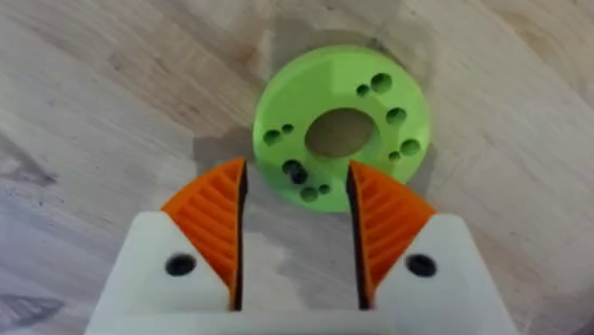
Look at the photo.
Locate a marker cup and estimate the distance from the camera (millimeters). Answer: No marker cup in this image
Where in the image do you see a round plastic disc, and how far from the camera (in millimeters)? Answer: (342, 136), 214 mm
